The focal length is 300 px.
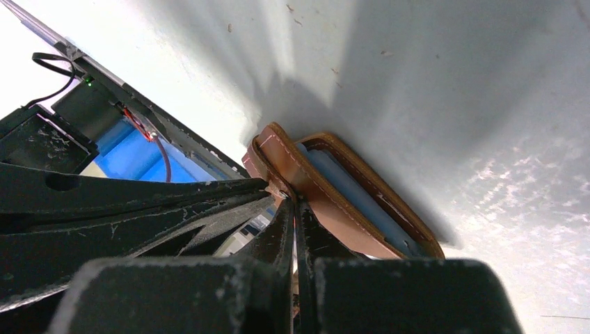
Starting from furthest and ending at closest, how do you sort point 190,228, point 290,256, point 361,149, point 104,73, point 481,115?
point 104,73 > point 190,228 > point 361,149 > point 290,256 > point 481,115

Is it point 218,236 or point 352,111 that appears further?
point 218,236

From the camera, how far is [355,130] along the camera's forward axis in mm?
92

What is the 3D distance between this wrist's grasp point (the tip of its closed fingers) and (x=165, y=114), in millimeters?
212

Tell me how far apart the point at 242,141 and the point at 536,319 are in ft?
0.539

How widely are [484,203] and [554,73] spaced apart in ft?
0.143

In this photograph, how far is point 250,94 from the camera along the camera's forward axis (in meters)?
0.123

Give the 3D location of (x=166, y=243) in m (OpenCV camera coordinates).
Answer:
(-0.052, 0.030, 0.118)

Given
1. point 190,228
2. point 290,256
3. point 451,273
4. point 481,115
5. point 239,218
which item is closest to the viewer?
point 451,273

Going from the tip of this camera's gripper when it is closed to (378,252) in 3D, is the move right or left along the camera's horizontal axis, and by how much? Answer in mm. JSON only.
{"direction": "right", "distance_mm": 30}

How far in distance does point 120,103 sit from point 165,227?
328 millimetres

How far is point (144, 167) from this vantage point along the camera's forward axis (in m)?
0.602

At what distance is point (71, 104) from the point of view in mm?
348

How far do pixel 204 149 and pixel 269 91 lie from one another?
20.1cm

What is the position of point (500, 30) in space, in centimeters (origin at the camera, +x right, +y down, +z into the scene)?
(3.0, -2.0, 4.4)

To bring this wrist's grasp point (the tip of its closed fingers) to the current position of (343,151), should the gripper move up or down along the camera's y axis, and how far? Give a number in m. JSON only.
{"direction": "up", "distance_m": 0.023}

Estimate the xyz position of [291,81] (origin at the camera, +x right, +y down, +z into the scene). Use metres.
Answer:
(-0.002, -0.027, 0.094)

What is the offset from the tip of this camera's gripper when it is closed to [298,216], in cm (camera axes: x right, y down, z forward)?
(0.1, 0.1, -3.3)

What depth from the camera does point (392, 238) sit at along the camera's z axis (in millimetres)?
109

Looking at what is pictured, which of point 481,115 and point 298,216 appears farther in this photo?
point 298,216

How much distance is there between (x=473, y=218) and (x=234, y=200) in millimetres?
90

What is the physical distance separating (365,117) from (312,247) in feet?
0.130

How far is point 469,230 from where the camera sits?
0.094 metres

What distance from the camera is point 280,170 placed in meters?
0.127

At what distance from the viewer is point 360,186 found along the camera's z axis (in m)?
0.109

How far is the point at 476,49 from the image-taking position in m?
0.048

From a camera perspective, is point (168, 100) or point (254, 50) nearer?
point (254, 50)
